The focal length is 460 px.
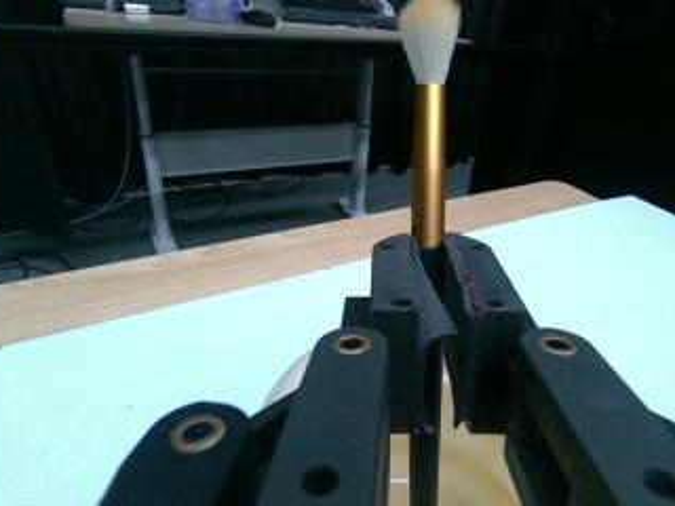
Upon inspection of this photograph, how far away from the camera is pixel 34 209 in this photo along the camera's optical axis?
1377 mm

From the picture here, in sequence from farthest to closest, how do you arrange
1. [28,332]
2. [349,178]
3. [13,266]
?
[349,178] > [13,266] > [28,332]

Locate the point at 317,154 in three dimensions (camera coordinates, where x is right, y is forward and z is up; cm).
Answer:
(-7.1, 174.0, 37.1)

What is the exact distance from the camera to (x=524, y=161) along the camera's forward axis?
4.452 ft

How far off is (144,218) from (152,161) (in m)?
0.42

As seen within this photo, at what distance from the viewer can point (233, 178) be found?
201.0 centimetres

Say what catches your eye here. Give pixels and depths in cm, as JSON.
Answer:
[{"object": "makeup brush", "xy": [427, 159], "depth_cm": 10.8}]

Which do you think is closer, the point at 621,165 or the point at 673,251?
the point at 673,251

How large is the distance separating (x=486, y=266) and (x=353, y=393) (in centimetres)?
4.5

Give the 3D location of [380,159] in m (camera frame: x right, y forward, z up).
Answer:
(0.217, 2.230, 0.460)

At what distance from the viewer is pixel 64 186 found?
63.18 inches

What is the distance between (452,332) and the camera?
0.277 ft

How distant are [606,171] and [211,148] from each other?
1.22 metres

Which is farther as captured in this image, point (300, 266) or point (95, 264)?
point (95, 264)

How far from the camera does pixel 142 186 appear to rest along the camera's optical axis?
1756mm

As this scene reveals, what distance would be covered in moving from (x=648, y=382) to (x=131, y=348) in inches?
12.12

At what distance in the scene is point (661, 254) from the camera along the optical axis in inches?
15.50

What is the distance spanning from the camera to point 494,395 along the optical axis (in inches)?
3.05
